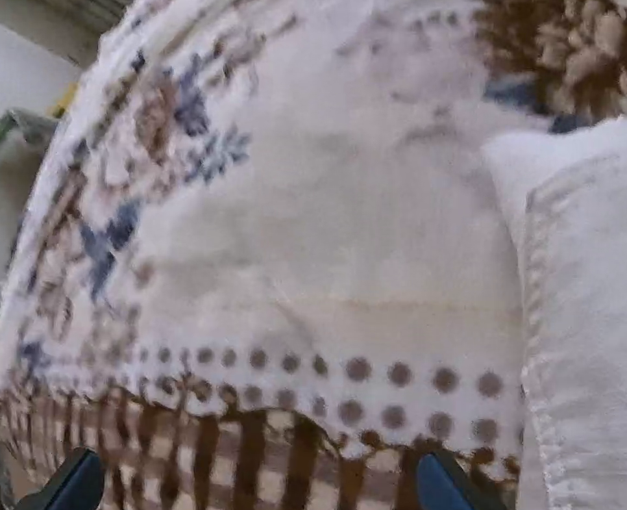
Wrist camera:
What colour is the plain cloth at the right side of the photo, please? White or pale grey
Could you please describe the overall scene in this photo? A large, soft-looking printed fabric fills most of the view, with a decorative border along its lower part. A plain piece of cloth with a stitched edge lies at the right, and dark gripper tips show at the bottom of the photo.
I'm trying to figure out if the spot at (x=411, y=474) or the spot at (x=159, y=472) is closer to the camera. Which? The spot at (x=411, y=474) is nearer.
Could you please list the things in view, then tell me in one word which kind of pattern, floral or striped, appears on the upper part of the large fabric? Floral
